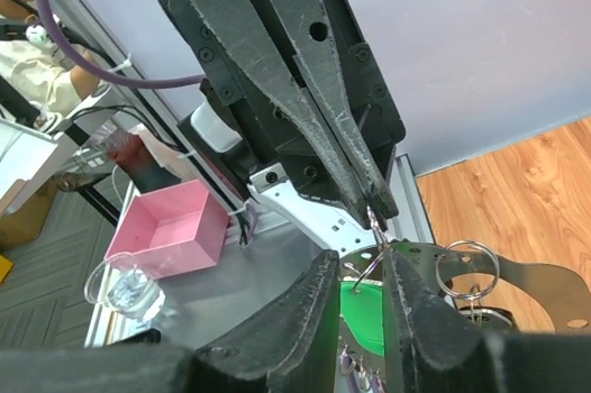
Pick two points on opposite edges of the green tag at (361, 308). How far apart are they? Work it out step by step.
Actual span ~ 2.1 cm
Endpoints: (361, 283), (362, 345)
Apparent span = sqrt((362 - 361)**2 + (345 - 283)**2) = 62 px
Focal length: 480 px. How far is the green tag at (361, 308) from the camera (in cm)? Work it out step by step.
Distance from the camera = focal length * actual span / apparent span = 480 * 2.1 / 62 = 16.3 cm
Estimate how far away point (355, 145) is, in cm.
16.7
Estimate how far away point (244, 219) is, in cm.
82.2
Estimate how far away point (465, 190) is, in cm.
72.2
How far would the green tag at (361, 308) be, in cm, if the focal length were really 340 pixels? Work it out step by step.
Distance from the camera = focal length * actual span / apparent span = 340 * 2.1 / 62 = 11.5 cm
